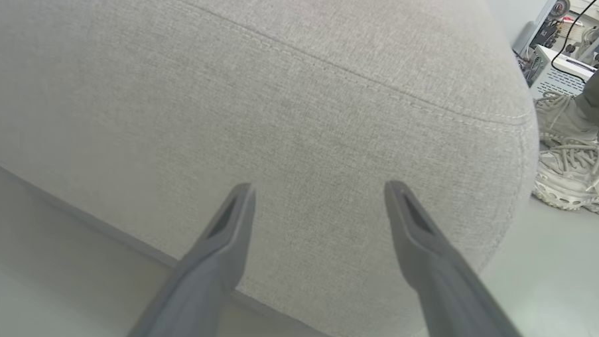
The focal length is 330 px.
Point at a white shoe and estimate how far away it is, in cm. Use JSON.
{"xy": [580, 182], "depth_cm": 64.9}
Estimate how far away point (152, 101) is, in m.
0.20
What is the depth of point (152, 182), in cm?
23.0
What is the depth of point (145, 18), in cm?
19.0
